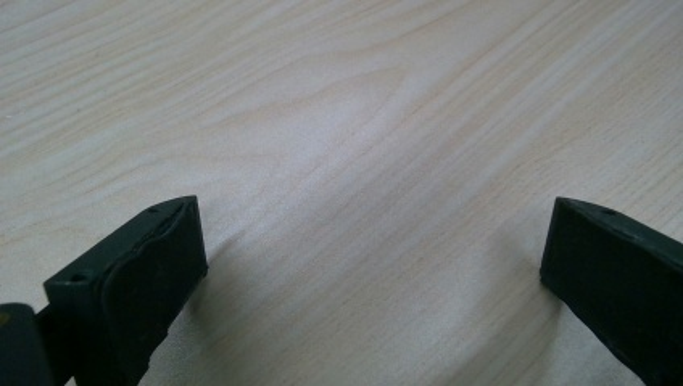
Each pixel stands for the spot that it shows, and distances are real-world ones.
<question>How far is the point at (28, 150) to the point at (509, 53)? A rough figure will do. Tell me briefly.</question>
<answer>0.17 metres</answer>
<question>How far is the point at (60, 156) to the point at (260, 301)? A rough figure will do. Tell me briefly.</question>
<answer>0.08 metres</answer>
<question>How far is the point at (392, 61) to the point at (674, 129)? A rough figure will do. Tell me briefly.</question>
<answer>0.10 metres</answer>
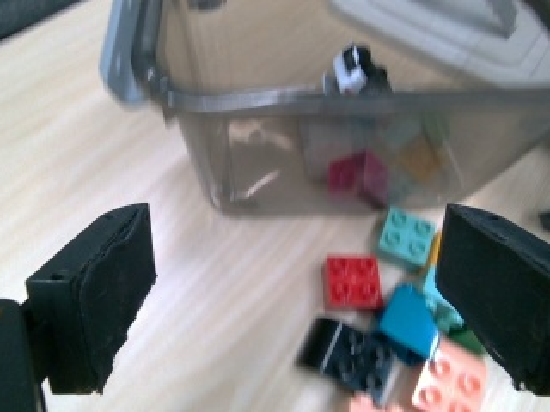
<question>How far is the point at (86, 150) to the point at (456, 323)? A rough figure will do. Tell me briefly.</question>
<answer>0.28 metres</answer>
<question>How far is the point at (428, 260) to the point at (401, 309)? A rough figure will do. Tell me briefly.</question>
<answer>0.04 metres</answer>
<question>How far is the point at (370, 333) to the point at (171, 64)? A rough figure will do. Tell me briefly.</question>
<answer>0.18 metres</answer>
